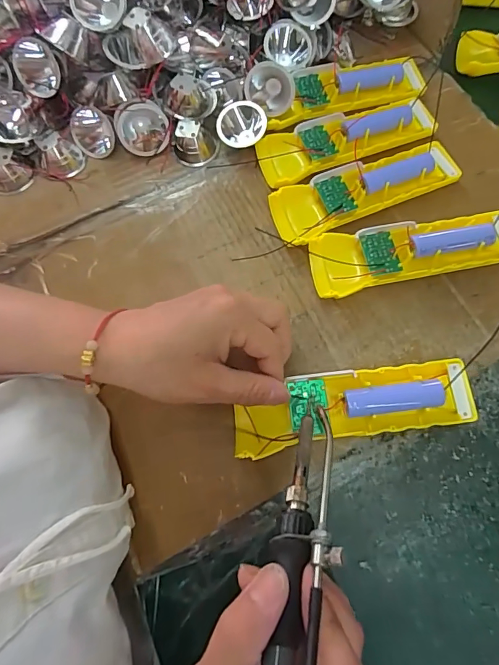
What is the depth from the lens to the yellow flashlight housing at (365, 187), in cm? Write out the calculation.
Edges: (273, 224), (448, 152)
True span across the view ≈ 15.7 cm
Span in the image = √((448 - 273)² + (224 - 152)²) = 189 px
Focal length ≈ 420 px
Distance from the camera = focal length × true span / span in the image = 420 × 15.7 / 189 = 34.9 cm
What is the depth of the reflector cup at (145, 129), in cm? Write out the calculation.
Edges: (114, 129), (171, 129)
True span across the view ≈ 5.2 cm
Span in the image = 171 - 114 = 57 px
Distance from the camera = focal length × true span / span in the image = 420 × 5.2 / 57 = 38.3 cm
